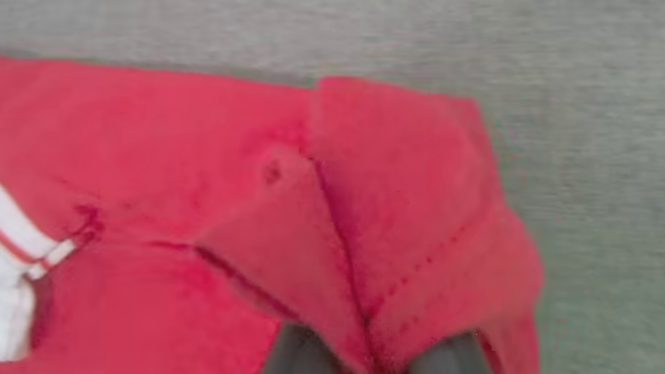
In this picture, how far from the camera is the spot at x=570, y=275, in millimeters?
153 millimeters.
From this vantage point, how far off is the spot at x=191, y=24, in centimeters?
20.5 centimeters.
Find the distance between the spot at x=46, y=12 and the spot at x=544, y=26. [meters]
0.225 meters.
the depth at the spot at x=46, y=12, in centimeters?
23.8 centimeters.
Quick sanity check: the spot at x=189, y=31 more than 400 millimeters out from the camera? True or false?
False.
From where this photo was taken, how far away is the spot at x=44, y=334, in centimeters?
21.2 centimeters.
